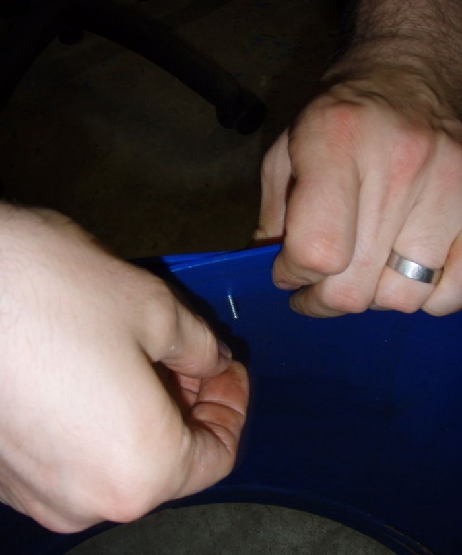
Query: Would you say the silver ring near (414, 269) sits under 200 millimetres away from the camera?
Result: no
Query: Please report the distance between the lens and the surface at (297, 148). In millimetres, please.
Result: 312 millimetres
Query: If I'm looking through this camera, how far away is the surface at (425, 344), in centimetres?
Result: 40.1 centimetres
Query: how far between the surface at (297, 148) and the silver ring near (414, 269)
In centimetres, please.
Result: 6.5 centimetres
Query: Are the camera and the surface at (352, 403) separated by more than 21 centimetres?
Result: yes
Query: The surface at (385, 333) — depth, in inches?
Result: 15.9 inches
